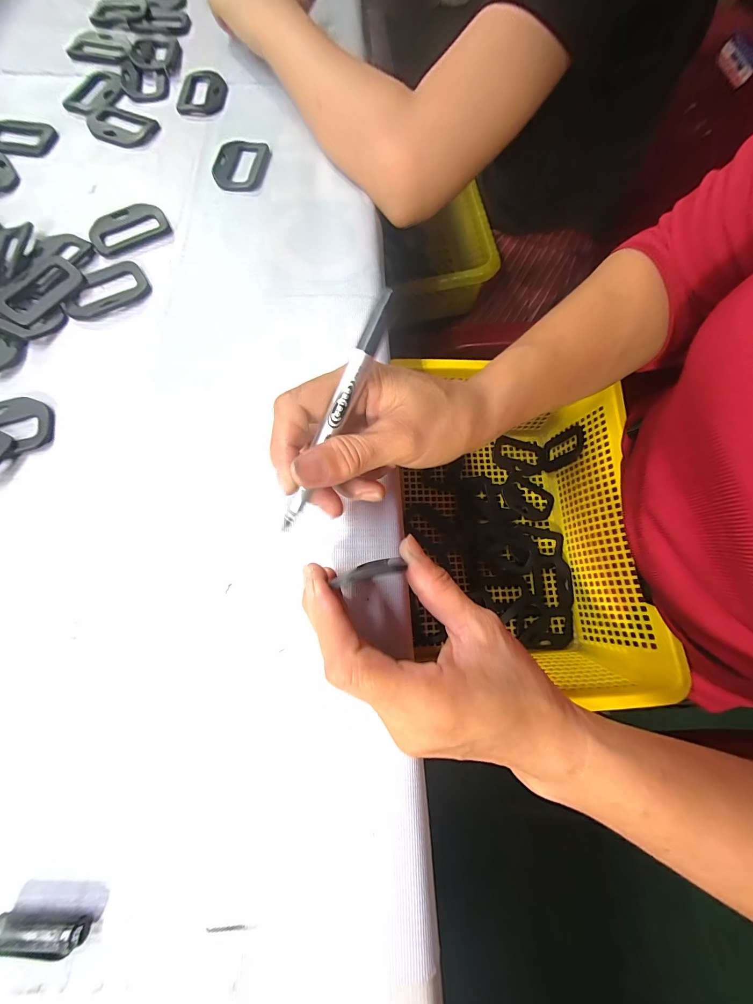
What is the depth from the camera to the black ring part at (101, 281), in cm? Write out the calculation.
Edges: (64, 307), (146, 277)
Actual size across the line of sight ≈ 6.7 cm
Apparent size = √((146 - 64)² + (307 - 277)²) = 87 px
Focal length ≈ 360 px
Depth = focal length · actual size / apparent size = 360 · 6.7 / 87 = 27.7 cm
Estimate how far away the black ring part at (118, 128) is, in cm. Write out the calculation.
Edges: (86, 116), (155, 137)
Actual size across the line of sight ≈ 6.6 cm
Apparent size = √((155 - 86)² + (137 - 116)²) = 72 px
Depth = focal length · actual size / apparent size = 360 · 6.6 / 72 = 33.0 cm
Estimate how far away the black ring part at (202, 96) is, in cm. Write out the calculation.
Edges: (179, 94), (227, 93)
Actual size across the line of sight ≈ 4.7 cm
Apparent size = √((227 - 179)² + (94 - 93)²) = 48 px
Depth = focal length · actual size / apparent size = 360 · 4.7 / 48 = 35.2 cm
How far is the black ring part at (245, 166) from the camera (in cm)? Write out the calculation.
Edges: (212, 166), (268, 166)
Actual size across the line of sight ≈ 5.1 cm
Apparent size = 268 - 212 = 56 px
Depth = focal length · actual size / apparent size = 360 · 5.1 / 56 = 32.8 cm
